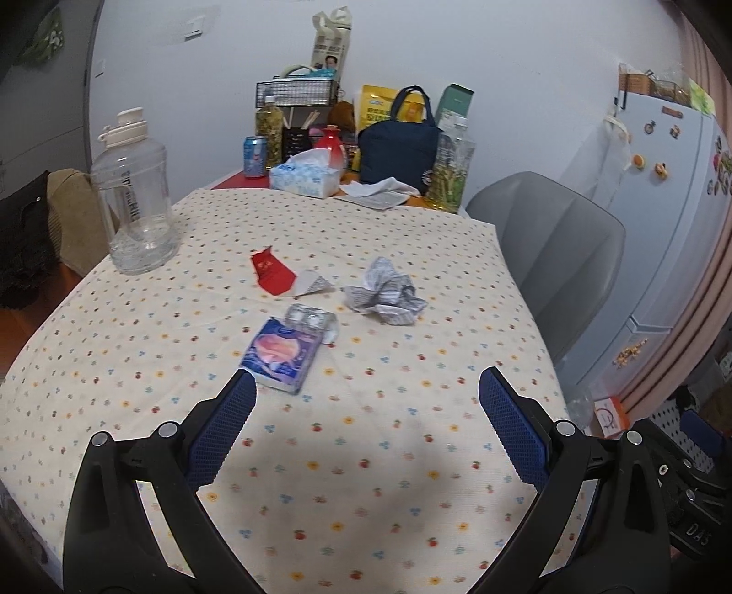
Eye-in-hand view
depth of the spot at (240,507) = 0.133 meters.
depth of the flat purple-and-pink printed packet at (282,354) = 0.222 meters.
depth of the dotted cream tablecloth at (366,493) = 0.158 meters.
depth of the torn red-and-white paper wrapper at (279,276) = 0.329 meters.
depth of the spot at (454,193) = 0.598 meters.
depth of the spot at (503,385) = 0.092 meters.
